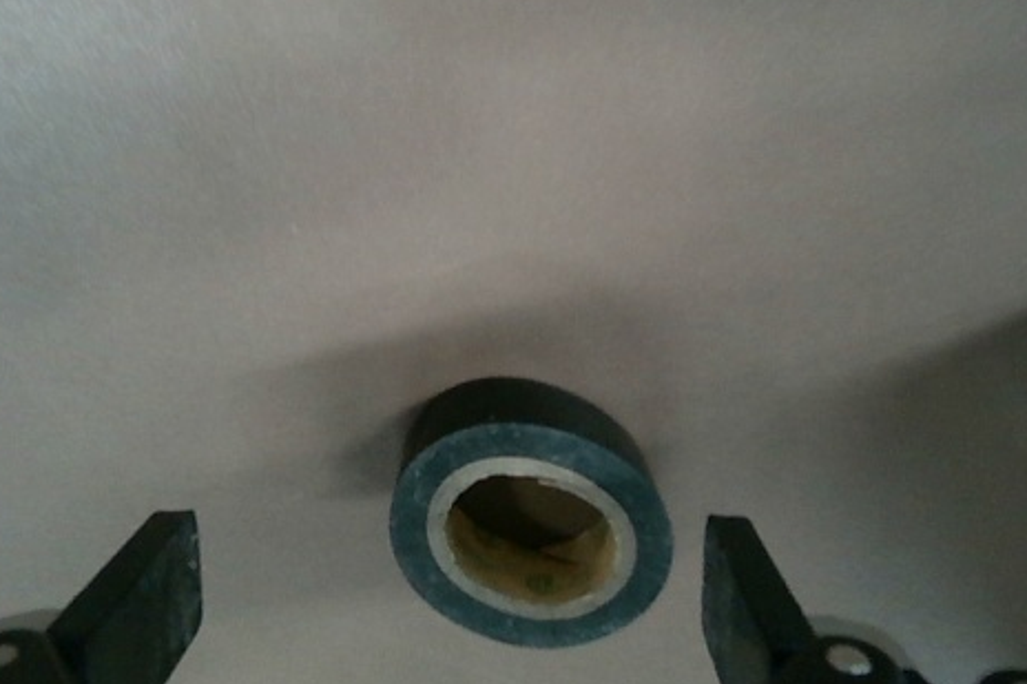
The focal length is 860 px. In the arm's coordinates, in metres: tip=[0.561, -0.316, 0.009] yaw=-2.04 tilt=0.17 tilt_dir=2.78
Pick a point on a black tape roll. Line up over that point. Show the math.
Black tape roll: at (530, 525)
Where the gripper would land: (451, 570)
Offset right in the image: about 0.016 m
Offset up in the image: about 0.001 m
Image right, in the arm's axes = (cos(yaw), sin(yaw)) = (cos(-2.04), sin(-2.04)) = (-0.452, -0.892)
Image up, in the arm's axes = (-sin(yaw), cos(yaw)) = (0.892, -0.452)
Move = offset right * image right + offset up * image up = 0.016 * (-0.452, -0.892) + 0.001 * (0.892, -0.452) = (-0.006, -0.015) m
New position = tip + move = (0.561, -0.316) + (-0.006, -0.015) = (0.555, -0.331) m
Length of the move = sqrt((-0.006)^2 + (-0.015)^2) = 0.016 m
Already lined up (within 0.02 m)? 0.016 < 0.02, so yes
